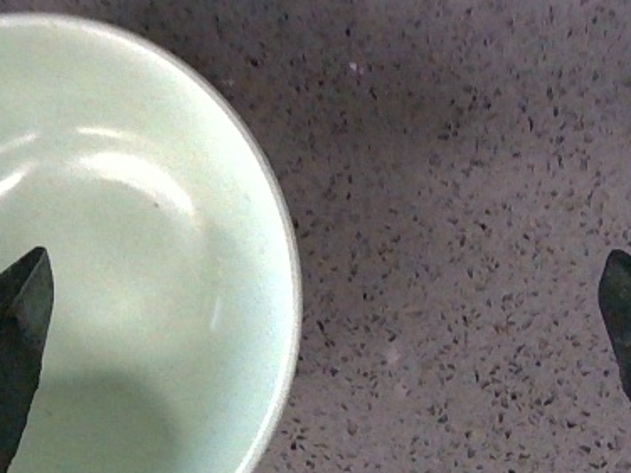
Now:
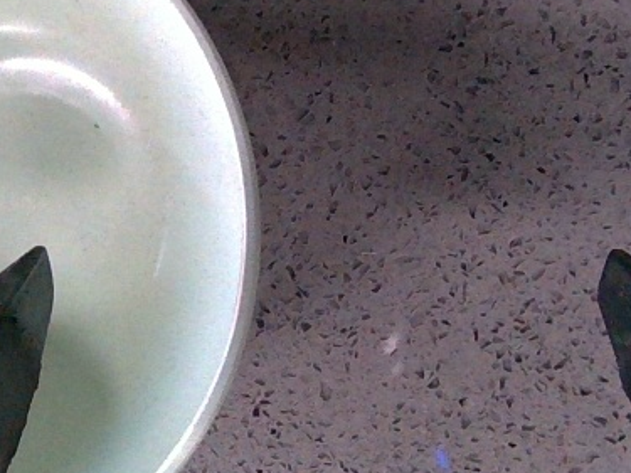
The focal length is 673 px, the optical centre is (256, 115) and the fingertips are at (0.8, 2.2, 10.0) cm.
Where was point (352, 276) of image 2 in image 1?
[371, 328]
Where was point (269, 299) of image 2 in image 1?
[302, 348]
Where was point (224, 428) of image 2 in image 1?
[267, 460]
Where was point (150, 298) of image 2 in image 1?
[205, 349]
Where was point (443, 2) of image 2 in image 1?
[440, 99]
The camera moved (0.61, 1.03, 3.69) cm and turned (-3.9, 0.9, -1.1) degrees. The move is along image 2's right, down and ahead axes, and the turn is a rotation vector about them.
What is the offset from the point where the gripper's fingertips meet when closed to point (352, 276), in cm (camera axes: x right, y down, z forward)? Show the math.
Same point in image 1: (371, 328)
Lens distortion: small
With the camera's turn undone = (371, 328) rotated by (3.9, -0.9, 1.1) degrees = (354, 280)
Disparity in y = 280 − 276 = 4 px, too small to triangulate
Depth by eye ≈ 16.6 cm
Right of the camera = (x − centre x) × depth ÷ focal length = (352 − 256) × 16.6 ÷ 673 = 2.4 cm
Down from the camera = (y − centre y) × depth ÷ focal length = (276 − 115) × 16.6 ÷ 673 = 4.0 cm
From the fingertips = (right, down, depth) − fingertips = (2.4, 4.0, 16.6) − (0.8, 2.2, 10.0) = (1.6, 1.8, 6.6) cm
Between the fingers? no
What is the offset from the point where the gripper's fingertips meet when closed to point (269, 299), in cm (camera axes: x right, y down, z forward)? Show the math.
Same point in image 1: (302, 348)
Lens distortion: small, but the shift is too small to rely on once the turn is undone
Depth by eye ≈ 16.8 cm
Right of the camera = (x − centre x) × depth ÷ focal length = (269 − 256) × 16.8 ÷ 673 = 0.3 cm
Down from the camera = (y − centre y) × depth ÷ focal length = (299 − 115) × 16.8 ÷ 673 = 4.6 cm
From the fingertips = (right, down, depth) − fingertips = (0.3, 4.6, 16.8) − (0.8, 2.2, 10.0) = (-0.5, 2.4, 6.8) cm
Between the fingers? no
